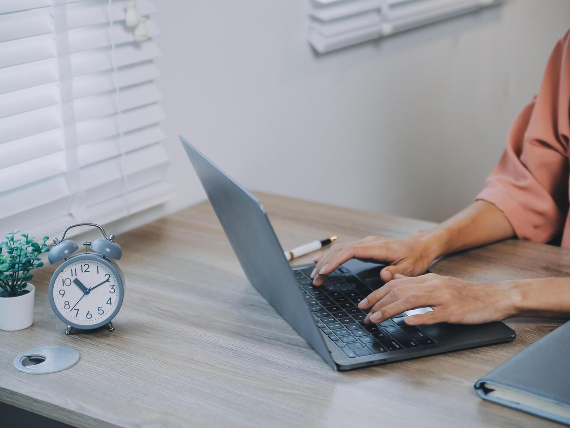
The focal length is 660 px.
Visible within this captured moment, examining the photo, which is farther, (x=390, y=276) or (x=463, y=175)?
(x=463, y=175)

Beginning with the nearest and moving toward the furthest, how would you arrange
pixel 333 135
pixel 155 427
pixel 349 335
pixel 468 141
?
pixel 155 427 → pixel 349 335 → pixel 333 135 → pixel 468 141

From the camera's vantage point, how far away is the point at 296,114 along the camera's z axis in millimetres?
1746

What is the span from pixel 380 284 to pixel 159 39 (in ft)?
2.18

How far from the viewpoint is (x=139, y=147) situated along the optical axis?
133 centimetres

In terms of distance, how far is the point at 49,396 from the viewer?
2.57 ft

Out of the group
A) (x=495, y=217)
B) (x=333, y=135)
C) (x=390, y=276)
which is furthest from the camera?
(x=333, y=135)

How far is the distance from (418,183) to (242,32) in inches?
41.6

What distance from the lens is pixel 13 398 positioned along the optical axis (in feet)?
2.62

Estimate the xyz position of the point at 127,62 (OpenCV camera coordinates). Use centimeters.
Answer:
(-30, -28, 124)

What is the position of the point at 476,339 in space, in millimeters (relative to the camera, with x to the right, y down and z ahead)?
(260, 170, 893)

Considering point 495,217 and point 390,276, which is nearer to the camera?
point 390,276

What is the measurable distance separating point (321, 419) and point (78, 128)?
74 centimetres

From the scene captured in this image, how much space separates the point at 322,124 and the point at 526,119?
59 centimetres

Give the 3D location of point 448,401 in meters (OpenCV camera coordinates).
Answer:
(0.19, 0.22, 0.77)

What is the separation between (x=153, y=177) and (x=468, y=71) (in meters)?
1.48

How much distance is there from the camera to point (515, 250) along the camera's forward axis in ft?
4.15

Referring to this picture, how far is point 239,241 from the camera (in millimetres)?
1014

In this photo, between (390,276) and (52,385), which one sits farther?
(390,276)

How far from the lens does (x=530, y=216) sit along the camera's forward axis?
52.8 inches

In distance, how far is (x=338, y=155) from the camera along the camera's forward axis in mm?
1943

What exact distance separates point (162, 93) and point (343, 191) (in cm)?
79

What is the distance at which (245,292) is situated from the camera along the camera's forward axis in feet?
3.54
